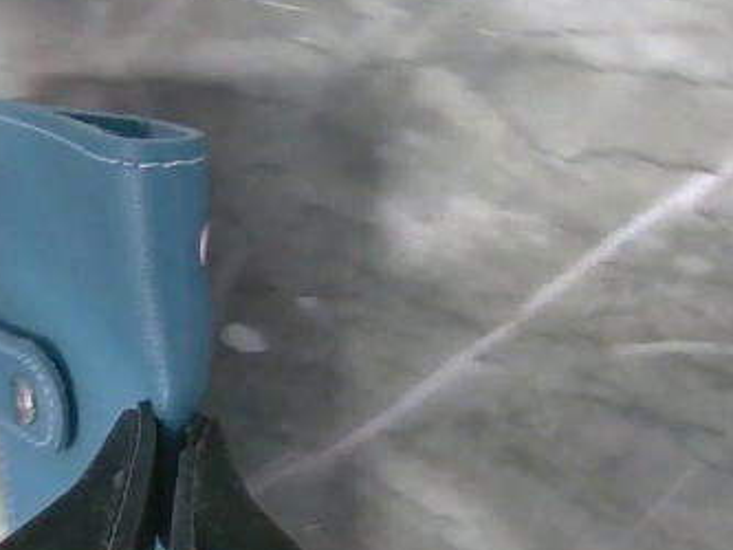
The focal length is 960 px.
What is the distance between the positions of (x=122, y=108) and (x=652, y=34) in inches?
3.57

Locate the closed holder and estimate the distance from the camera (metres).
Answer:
(86,232), 0.139 metres

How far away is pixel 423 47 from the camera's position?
14.7 cm

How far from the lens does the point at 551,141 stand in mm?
143

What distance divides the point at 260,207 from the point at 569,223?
0.170ft

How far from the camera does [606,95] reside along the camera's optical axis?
13.9 cm

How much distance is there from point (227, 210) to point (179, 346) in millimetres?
40

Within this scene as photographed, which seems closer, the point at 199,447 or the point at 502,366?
the point at 199,447

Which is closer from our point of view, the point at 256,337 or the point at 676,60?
the point at 676,60

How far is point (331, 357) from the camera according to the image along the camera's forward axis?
16.7 cm

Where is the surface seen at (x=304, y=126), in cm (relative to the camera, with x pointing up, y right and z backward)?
(2.4, -1.1, -15.9)

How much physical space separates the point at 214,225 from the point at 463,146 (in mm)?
48

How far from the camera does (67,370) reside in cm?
15.5

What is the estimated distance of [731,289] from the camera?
138 millimetres

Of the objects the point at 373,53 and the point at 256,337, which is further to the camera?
the point at 256,337

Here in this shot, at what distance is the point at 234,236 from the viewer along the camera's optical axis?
17.0 cm

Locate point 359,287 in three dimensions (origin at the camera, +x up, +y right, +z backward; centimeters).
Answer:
(-0.2, -0.2, -16.2)

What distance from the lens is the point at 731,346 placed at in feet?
0.459
